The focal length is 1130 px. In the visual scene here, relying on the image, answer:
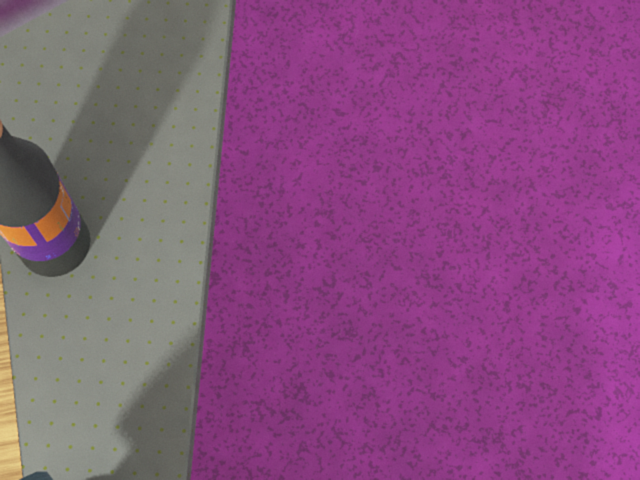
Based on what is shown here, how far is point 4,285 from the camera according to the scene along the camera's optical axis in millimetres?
923

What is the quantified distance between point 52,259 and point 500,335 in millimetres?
985

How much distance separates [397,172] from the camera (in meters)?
1.83

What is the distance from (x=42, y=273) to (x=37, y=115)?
0.15 metres

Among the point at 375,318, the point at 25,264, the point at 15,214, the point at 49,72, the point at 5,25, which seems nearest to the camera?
the point at 5,25

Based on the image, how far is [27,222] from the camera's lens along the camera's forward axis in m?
0.81

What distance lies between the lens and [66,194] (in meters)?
0.85

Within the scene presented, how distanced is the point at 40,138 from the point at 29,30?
0.11 metres

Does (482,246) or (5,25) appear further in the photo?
(482,246)

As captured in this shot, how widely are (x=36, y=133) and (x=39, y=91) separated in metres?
0.04

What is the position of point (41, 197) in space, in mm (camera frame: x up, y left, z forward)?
(30, 196, 798)

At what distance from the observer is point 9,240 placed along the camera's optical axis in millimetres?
853

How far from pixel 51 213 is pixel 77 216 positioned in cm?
6.2

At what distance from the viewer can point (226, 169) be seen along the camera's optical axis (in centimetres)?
183.2

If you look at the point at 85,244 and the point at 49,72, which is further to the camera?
the point at 49,72

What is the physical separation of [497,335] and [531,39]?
523 millimetres

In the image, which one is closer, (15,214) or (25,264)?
(15,214)

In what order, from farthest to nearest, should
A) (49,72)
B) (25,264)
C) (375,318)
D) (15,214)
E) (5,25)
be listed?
(375,318) → (49,72) → (25,264) → (15,214) → (5,25)

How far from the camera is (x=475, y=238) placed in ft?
5.87

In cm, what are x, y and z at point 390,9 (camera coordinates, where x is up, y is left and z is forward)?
(39.4, -12.0, 193.3)

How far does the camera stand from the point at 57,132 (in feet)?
3.18

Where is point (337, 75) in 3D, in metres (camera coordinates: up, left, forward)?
(0.275, -0.029, 1.890)

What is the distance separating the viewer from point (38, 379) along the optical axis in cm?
89.6
